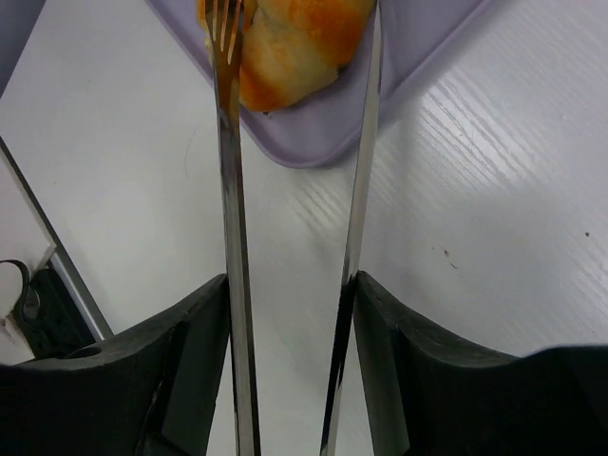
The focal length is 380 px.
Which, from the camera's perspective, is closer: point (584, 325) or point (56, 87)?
point (584, 325)

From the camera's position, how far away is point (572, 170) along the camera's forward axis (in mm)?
152

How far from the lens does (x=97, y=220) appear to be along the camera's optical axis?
29.4cm

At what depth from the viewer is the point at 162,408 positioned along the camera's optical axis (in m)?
0.079

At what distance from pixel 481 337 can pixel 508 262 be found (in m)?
0.037

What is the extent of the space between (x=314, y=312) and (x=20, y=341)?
12.06 inches

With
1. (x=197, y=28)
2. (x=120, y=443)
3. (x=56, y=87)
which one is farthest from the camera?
(x=56, y=87)

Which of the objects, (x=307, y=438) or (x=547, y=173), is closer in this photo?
(x=547, y=173)

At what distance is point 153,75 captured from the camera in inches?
10.03

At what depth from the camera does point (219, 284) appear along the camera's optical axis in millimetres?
131

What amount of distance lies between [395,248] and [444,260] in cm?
2.4

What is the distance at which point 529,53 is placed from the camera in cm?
15.6

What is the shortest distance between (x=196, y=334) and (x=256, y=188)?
0.435ft

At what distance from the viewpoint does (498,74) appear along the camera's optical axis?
16.2 cm

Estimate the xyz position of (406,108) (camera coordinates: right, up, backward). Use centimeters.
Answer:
(4.8, 5.9, -18.1)

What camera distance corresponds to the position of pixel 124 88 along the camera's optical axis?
26.9 cm

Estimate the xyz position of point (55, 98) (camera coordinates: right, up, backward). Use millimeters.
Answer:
(-208, 110, -308)

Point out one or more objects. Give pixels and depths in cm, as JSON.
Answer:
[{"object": "large glazed bread", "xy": [290, 47], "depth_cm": 16.8}]
